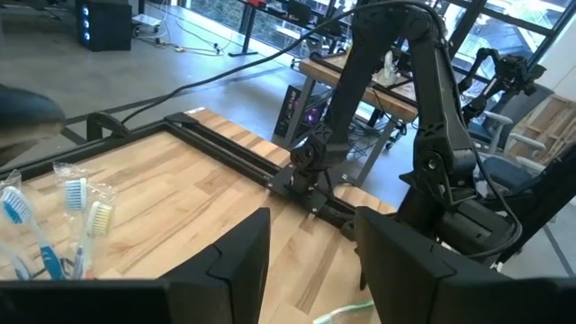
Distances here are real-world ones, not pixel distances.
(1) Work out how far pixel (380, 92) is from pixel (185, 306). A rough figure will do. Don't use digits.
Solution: One hundred eighty-three centimetres
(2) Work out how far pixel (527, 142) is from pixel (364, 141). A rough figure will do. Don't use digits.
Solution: One hundred thirty-four centimetres
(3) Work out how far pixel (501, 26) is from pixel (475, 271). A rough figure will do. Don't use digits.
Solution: Four hundred sixty-one centimetres
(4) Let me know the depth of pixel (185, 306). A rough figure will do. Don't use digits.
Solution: Four centimetres
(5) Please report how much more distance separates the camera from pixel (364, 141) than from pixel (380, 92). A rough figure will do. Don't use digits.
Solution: One hundred twenty-four centimetres
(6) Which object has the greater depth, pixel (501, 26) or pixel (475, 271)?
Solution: Pixel (501, 26)
